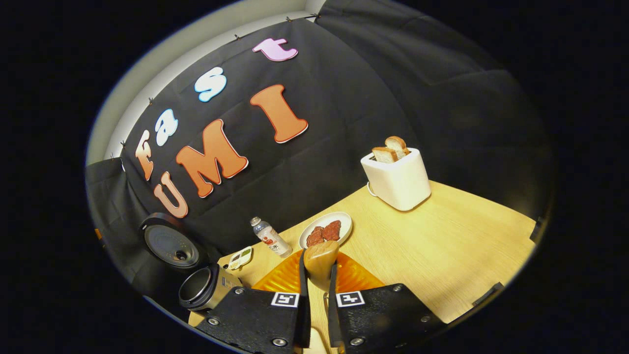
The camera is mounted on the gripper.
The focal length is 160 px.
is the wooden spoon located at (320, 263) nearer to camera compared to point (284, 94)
yes
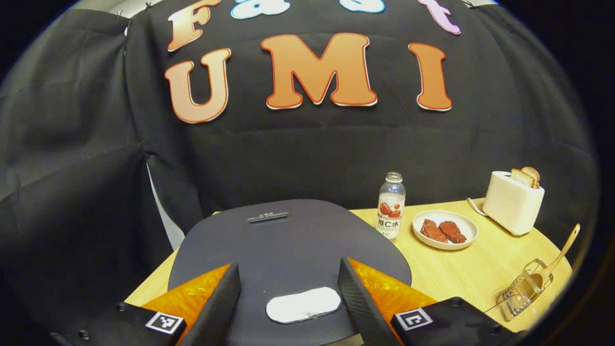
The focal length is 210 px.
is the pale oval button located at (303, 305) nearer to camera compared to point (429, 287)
yes
